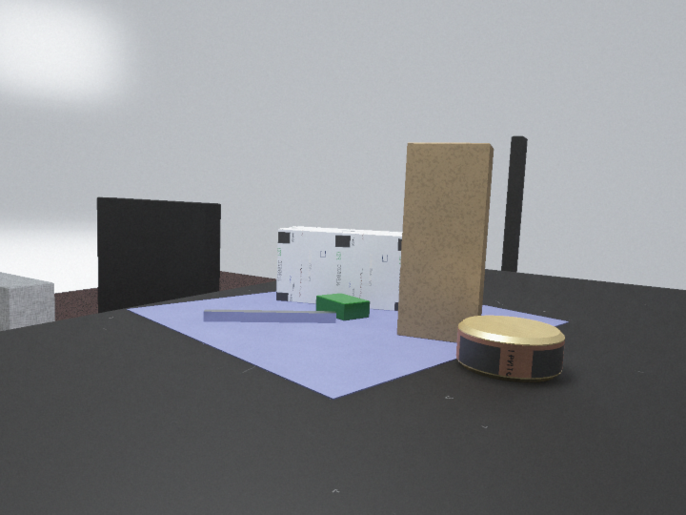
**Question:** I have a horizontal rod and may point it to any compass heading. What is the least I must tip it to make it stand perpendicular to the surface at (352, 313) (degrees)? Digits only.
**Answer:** 0

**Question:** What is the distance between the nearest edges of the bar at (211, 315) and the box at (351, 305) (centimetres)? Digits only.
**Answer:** 0.8

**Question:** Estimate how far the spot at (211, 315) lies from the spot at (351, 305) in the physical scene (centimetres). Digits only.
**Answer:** 15.1

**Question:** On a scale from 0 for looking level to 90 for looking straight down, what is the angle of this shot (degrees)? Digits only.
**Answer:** 6

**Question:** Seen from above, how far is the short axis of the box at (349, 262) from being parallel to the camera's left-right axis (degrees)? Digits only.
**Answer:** 77

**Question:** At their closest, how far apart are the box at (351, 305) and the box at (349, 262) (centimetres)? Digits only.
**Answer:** 1.3

